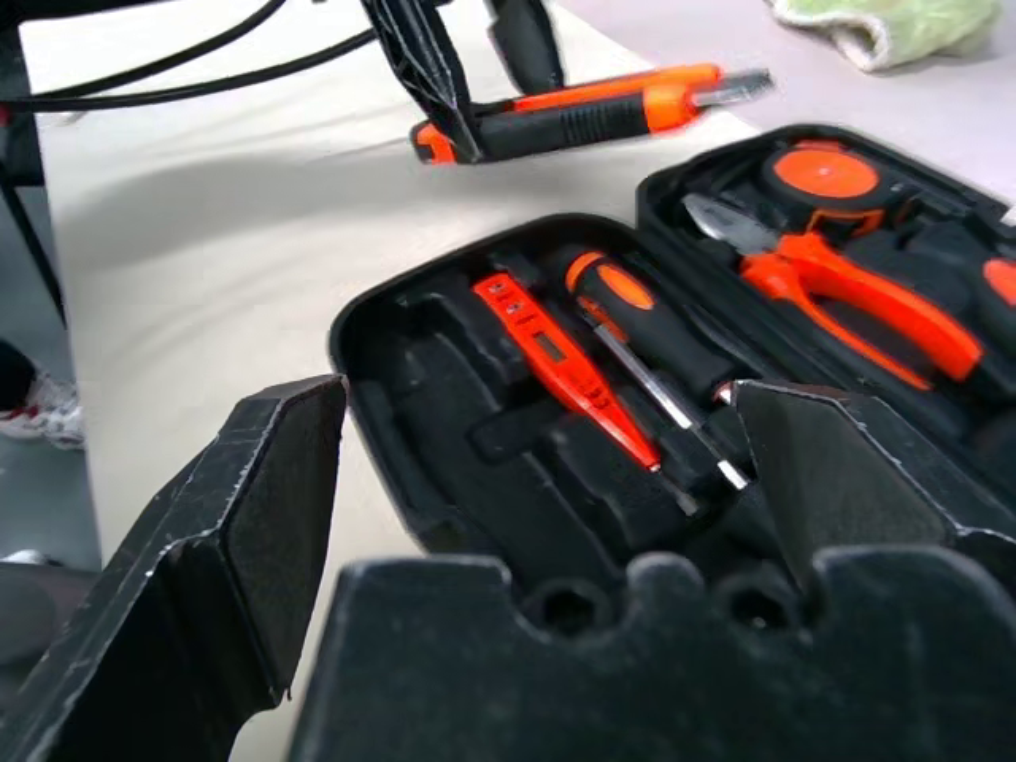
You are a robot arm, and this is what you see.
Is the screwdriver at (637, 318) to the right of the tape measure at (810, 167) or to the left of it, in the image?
left
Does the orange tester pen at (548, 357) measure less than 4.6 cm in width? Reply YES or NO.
YES
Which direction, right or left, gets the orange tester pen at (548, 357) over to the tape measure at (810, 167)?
right
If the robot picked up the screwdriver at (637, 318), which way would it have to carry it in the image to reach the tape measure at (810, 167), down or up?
up
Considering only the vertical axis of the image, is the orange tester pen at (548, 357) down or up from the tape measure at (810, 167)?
down
